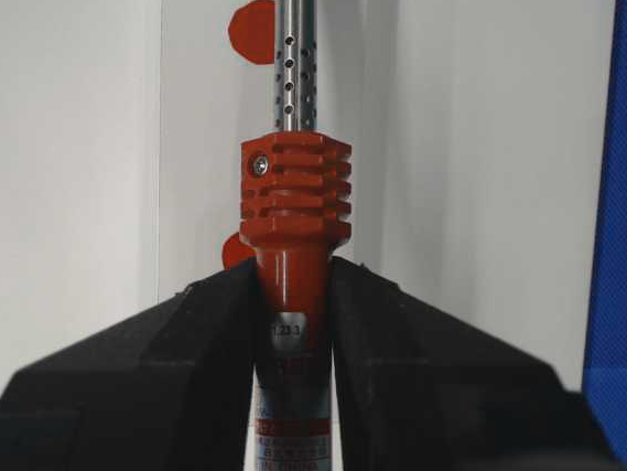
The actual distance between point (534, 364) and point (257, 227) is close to 7.8 cm.
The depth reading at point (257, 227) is 14.6 cm.
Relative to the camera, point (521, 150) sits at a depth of 22.5 cm.
